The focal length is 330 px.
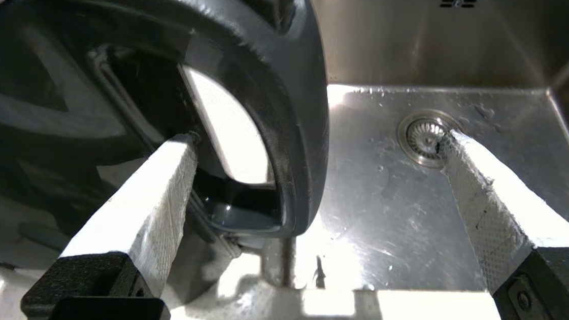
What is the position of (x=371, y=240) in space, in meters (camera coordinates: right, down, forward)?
(0.129, 0.119, 0.484)

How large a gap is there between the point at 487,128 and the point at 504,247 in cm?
56.8

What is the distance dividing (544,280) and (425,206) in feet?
1.53

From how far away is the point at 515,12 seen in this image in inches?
18.40

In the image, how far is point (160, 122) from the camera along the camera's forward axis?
0.13 meters

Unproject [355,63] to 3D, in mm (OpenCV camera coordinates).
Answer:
(121, -165, 561)

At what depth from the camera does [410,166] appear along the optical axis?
0.54 m

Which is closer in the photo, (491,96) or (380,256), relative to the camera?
(380,256)

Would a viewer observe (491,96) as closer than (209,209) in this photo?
No

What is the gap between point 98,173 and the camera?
13.0cm

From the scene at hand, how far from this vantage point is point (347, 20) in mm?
487

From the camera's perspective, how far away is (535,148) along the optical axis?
0.54 meters

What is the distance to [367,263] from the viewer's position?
46.9cm

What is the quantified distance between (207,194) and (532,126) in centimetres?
61.6

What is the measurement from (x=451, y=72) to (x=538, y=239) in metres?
0.57

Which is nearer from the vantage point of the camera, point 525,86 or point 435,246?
point 435,246

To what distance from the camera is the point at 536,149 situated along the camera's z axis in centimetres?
54.3

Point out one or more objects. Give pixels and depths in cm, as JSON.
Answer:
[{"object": "drain", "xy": [424, 137], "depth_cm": 56.2}]
